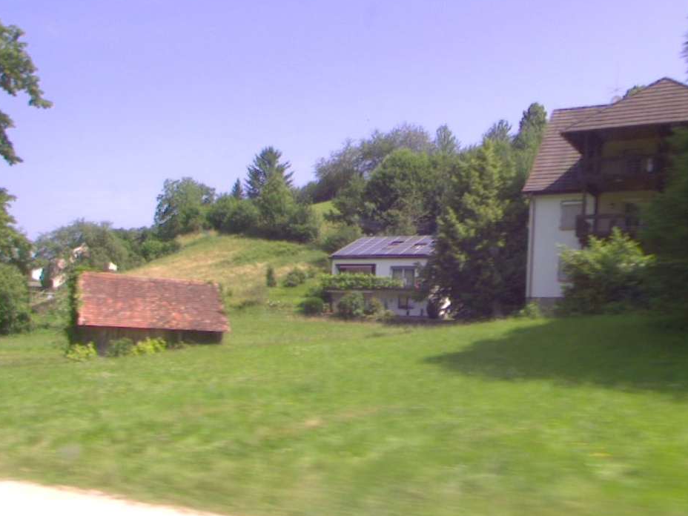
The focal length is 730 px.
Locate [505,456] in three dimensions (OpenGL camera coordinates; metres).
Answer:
(1.91, -2.24, -8.27)

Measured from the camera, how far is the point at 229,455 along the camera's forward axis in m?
9.30

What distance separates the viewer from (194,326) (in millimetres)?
34724

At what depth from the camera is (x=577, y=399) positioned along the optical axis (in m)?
12.7

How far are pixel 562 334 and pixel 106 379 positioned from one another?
14384mm

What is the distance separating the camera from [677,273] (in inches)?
742

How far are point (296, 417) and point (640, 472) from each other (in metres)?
5.70

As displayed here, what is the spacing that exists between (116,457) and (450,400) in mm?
5774

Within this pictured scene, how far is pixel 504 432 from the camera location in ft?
31.2

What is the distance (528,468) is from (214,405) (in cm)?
730

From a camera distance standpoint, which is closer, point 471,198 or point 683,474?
point 683,474

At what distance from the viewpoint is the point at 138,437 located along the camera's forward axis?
35.4 ft

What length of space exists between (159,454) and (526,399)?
6785 millimetres

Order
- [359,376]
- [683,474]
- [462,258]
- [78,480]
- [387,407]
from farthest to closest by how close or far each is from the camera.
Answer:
1. [462,258]
2. [359,376]
3. [387,407]
4. [78,480]
5. [683,474]

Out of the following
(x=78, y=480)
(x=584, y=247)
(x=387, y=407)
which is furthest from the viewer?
(x=584, y=247)

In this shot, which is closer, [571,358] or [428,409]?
[428,409]

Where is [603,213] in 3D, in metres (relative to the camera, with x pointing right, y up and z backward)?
(14.23, 2.39, -38.87)

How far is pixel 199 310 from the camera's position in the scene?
35.9 metres

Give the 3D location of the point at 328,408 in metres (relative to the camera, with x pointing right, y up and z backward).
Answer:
(-0.26, -2.53, -12.68)

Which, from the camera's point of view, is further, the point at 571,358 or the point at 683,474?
the point at 571,358

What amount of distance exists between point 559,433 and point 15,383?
15.5m

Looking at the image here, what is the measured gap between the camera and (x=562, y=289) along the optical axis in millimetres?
33218

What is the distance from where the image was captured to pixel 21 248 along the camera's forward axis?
38666mm
